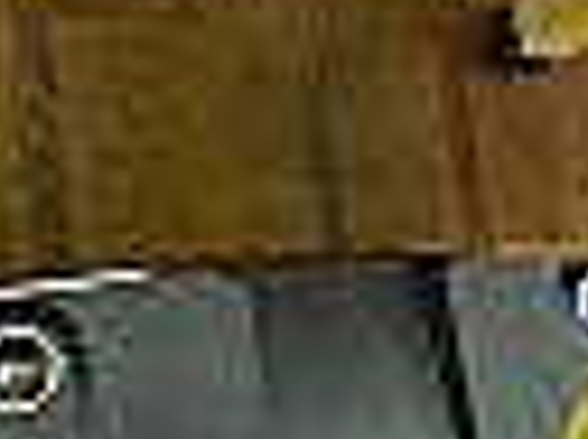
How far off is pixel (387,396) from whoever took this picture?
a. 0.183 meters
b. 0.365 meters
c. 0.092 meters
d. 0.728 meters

d

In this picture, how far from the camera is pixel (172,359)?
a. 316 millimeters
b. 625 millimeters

b

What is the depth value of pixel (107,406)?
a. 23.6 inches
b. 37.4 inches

a

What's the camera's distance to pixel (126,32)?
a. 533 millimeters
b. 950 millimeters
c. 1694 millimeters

b

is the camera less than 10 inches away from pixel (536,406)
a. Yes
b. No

b

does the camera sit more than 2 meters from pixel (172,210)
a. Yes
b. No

b

